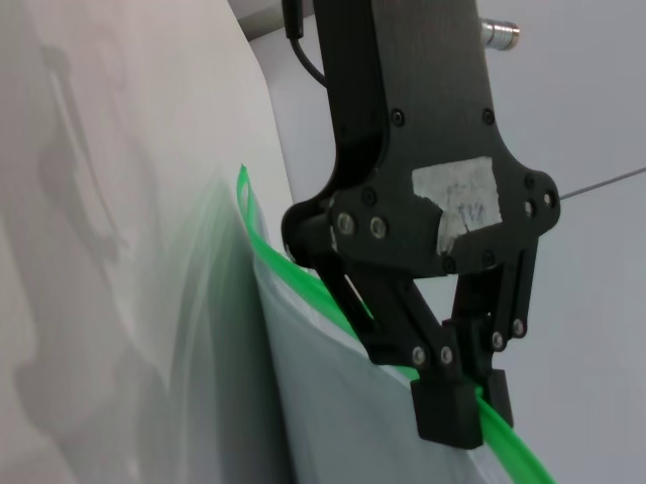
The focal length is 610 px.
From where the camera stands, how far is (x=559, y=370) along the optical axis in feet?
1.714

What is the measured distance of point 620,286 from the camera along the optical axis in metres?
0.530

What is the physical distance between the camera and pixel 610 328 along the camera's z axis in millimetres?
521

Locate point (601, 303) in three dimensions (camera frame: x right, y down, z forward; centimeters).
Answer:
(23.3, 5.1, 53.1)

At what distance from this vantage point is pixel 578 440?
1.633ft

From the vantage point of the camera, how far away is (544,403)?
1.696 ft

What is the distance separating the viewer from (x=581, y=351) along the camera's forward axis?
0.522 metres

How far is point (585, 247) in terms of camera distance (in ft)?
1.809

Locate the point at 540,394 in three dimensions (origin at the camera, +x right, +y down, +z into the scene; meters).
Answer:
(0.178, 0.128, 0.520)

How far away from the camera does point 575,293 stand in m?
0.540

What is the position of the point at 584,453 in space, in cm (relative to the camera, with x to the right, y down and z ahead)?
(20.3, 16.8, 49.2)

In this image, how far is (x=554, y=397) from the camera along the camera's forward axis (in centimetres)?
51.6
